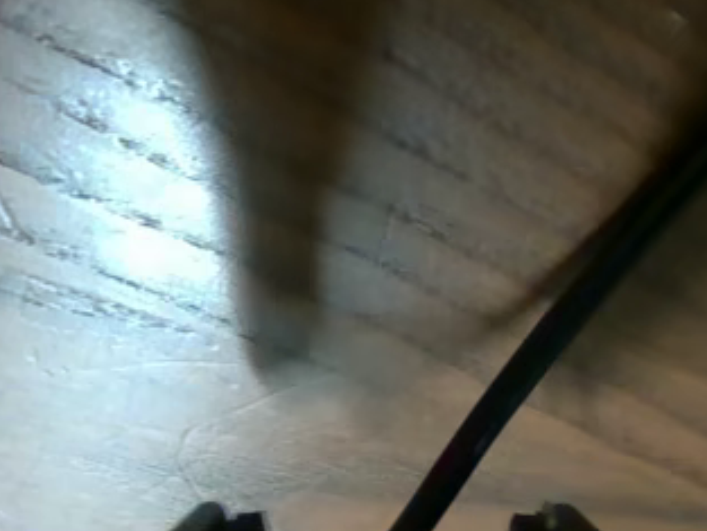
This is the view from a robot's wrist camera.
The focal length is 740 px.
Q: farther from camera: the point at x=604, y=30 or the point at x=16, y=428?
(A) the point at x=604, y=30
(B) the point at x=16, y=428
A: B
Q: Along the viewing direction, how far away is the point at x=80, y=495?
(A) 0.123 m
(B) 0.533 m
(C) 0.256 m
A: A
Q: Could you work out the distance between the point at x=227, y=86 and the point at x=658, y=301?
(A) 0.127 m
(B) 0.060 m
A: B
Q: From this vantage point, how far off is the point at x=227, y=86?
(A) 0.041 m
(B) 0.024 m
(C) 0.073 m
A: C
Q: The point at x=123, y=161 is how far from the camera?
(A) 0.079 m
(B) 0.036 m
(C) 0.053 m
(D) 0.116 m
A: A
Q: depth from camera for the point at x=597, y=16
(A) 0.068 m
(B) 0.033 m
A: A
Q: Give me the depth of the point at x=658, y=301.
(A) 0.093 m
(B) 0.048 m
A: A
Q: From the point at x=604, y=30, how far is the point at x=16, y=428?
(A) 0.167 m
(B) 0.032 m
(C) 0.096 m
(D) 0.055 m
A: C
